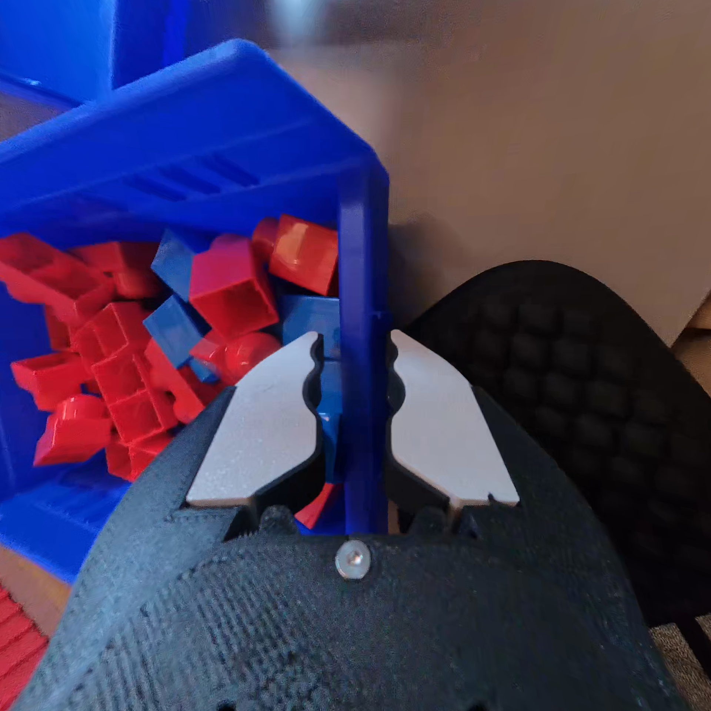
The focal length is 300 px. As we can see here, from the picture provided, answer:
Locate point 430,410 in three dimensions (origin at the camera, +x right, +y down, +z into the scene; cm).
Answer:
(2.2, 1.6, 8.6)

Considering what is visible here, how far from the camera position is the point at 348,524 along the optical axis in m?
0.141

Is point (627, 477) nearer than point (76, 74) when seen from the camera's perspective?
Yes

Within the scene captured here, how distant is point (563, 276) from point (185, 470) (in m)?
0.153

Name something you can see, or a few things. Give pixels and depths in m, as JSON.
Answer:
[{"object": "tilted blue bin", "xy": [192, 154], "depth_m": 0.109}]

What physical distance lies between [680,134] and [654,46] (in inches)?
1.37

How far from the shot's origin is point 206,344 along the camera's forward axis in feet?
0.578

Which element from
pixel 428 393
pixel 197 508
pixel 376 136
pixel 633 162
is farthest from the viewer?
pixel 376 136

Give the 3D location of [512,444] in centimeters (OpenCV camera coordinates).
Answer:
(4.0, 2.3, 7.5)

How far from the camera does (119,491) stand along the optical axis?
0.229 m

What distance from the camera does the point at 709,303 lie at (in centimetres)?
12.5

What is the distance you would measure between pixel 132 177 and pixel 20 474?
0.261 meters

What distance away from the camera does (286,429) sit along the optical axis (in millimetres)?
79

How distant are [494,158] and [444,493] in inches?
6.04

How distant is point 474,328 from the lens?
0.142 m

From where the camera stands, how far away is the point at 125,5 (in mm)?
152

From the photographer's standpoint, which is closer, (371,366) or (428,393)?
(428,393)

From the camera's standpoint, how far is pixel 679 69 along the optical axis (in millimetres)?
114
